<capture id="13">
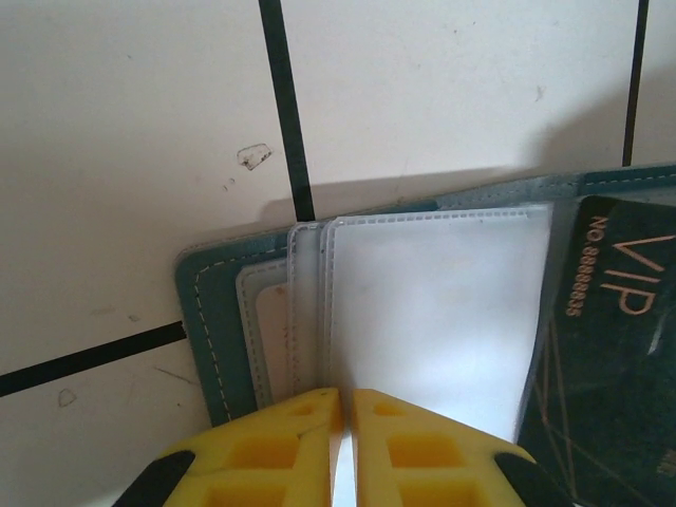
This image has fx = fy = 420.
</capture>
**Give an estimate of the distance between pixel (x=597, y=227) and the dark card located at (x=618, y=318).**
approx. 2.1 cm

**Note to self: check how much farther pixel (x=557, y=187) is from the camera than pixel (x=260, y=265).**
approx. 2.2 cm

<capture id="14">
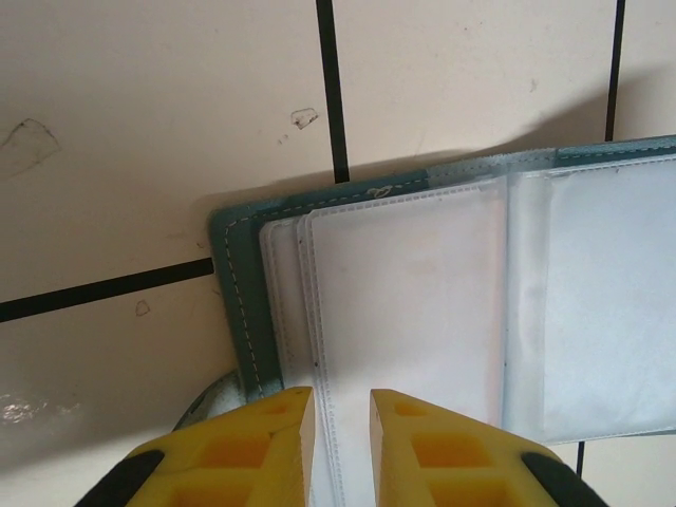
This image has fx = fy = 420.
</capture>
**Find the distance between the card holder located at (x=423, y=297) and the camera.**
approx. 11.2 cm

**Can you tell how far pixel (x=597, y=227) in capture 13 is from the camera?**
approx. 9.5 cm

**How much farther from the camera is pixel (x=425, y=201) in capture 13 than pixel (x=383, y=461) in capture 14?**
2.5 cm

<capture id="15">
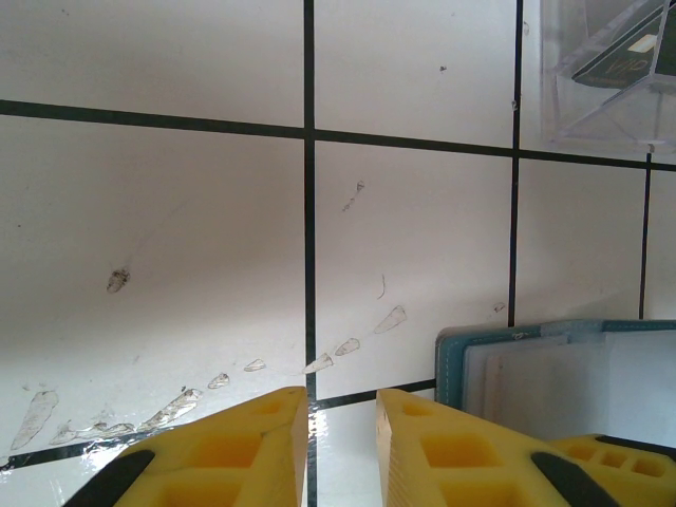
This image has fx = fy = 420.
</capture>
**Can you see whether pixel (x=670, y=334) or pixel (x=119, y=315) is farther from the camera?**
pixel (x=670, y=334)

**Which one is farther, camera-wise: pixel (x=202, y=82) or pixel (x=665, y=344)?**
pixel (x=665, y=344)

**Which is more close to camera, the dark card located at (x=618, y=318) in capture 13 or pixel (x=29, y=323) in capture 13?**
pixel (x=29, y=323) in capture 13

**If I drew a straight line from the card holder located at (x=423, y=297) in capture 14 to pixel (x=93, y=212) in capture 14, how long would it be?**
approx. 8.0 cm

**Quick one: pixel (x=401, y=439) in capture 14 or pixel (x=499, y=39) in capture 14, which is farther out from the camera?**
pixel (x=499, y=39) in capture 14

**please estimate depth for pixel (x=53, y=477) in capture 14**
approx. 9.4 cm

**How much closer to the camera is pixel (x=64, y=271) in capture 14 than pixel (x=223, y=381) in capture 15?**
5.7 cm

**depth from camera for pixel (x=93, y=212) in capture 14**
approx. 8.4 cm

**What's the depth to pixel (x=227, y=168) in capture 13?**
approx. 7.7 cm

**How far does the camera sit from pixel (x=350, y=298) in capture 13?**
approx. 8.7 cm

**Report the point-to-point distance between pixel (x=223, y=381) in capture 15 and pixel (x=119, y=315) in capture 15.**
approx. 4.0 cm

